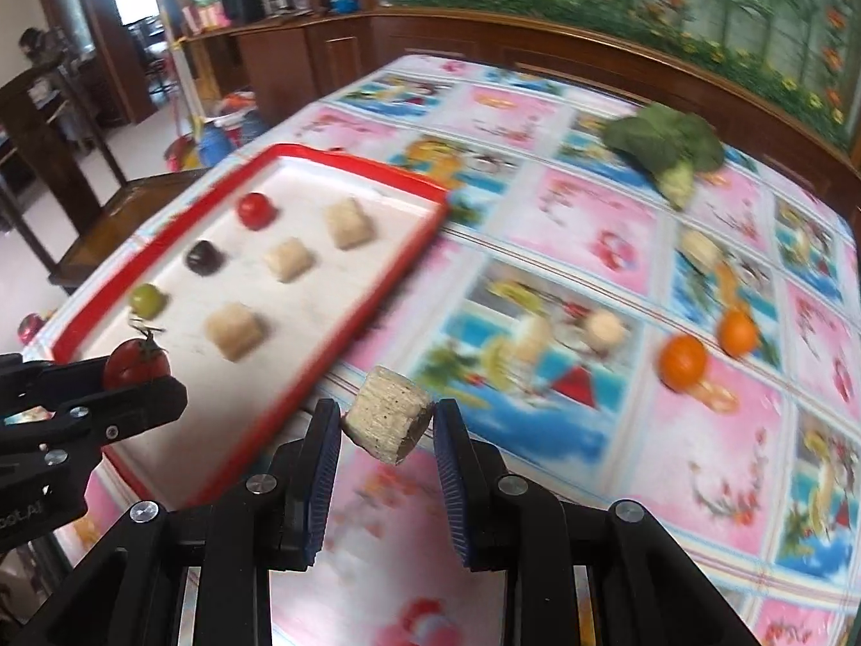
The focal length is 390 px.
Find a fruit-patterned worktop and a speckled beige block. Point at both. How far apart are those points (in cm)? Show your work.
Fruit-patterned worktop: at (610, 239), depth ≈ 27.7 cm
Speckled beige block: at (389, 422), depth ≈ 11.1 cm
Gap in the image plane ≈ 20.2 cm
Depth gap = 27.7 − 11.1 = 16.6 cm
Straight-line distance = √(gap in the image plane² + depth gap²) = √(20.2² + 16.6²) = 26.1 cm
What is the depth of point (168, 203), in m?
0.858
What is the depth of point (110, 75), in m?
2.365
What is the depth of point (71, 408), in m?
0.093
